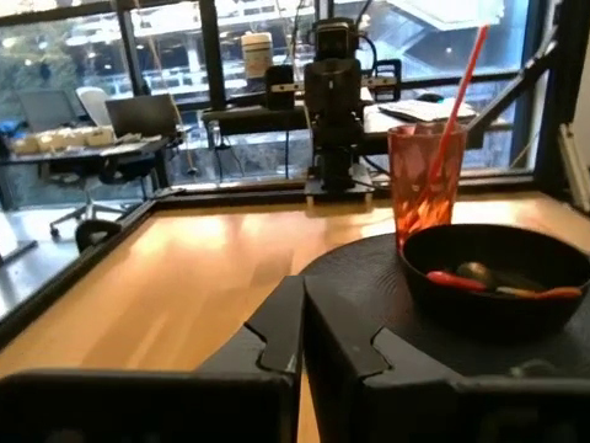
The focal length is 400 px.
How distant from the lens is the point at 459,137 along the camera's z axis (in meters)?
0.457

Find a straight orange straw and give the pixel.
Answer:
(461,90)

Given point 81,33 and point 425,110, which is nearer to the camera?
point 425,110

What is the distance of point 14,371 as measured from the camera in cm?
36.0

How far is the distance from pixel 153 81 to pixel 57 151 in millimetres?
1517

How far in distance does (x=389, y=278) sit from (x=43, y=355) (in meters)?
0.383

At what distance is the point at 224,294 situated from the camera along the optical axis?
473 millimetres

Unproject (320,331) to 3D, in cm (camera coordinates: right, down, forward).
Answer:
(0.5, 2.4, 8.6)

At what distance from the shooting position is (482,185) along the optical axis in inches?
28.78

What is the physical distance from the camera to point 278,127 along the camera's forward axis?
1.043m

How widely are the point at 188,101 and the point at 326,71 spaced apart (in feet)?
10.311

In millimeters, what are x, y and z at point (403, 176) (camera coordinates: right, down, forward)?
(126, -53, 481)

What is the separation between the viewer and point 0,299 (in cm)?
218.9

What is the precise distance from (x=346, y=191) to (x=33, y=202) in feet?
12.370

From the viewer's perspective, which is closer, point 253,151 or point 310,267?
point 310,267

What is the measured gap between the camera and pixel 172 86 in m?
3.385

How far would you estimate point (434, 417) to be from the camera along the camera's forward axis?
4.3cm

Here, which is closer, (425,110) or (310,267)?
(310,267)
